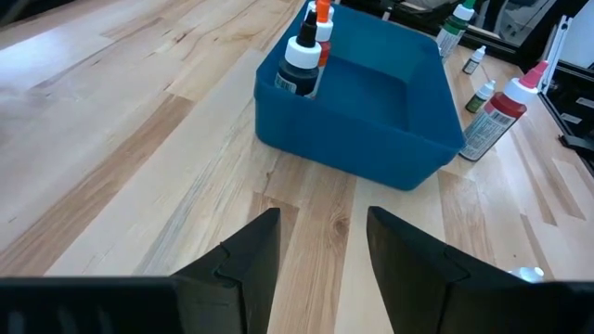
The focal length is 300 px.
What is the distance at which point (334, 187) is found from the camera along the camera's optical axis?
0.910 feet

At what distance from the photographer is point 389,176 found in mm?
284

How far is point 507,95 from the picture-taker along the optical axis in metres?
0.306

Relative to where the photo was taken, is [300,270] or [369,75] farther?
[369,75]

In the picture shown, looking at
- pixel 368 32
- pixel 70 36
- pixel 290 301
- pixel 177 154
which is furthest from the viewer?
pixel 368 32

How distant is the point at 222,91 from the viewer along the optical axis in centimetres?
33.5

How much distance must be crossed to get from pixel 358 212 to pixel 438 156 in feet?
0.270

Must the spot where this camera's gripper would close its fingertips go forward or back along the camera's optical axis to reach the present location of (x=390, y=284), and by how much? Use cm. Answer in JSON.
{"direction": "back", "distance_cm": 2.5}

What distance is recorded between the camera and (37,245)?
0.184 m

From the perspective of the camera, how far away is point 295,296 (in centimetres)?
20.2

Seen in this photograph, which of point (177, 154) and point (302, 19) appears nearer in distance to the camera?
point (177, 154)

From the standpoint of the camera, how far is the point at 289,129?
26.9cm

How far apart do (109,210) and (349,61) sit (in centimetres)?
38.0

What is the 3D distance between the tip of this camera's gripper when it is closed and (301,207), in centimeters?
14.4

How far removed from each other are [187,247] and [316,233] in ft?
0.318

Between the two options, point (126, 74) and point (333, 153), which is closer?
point (333, 153)

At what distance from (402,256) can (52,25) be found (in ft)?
1.470

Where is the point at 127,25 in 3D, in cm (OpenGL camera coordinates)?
(-21.9, 18.5, -38.0)

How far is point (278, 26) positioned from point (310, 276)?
41.5cm

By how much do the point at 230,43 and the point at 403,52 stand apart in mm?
247

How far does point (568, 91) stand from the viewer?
0.658m

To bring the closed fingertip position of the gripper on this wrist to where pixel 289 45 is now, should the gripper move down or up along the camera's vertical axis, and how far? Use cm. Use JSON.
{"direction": "up", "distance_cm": 11.6}

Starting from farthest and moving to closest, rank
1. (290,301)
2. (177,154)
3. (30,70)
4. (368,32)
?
(368,32) → (30,70) → (177,154) → (290,301)

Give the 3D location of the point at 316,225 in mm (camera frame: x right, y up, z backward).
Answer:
(14, -45, -245)

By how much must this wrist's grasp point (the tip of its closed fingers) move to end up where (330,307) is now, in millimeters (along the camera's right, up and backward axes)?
(11, -74, -93)

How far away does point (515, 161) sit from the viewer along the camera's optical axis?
38.3cm

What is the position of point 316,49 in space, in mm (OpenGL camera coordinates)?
(13, 94, -234)
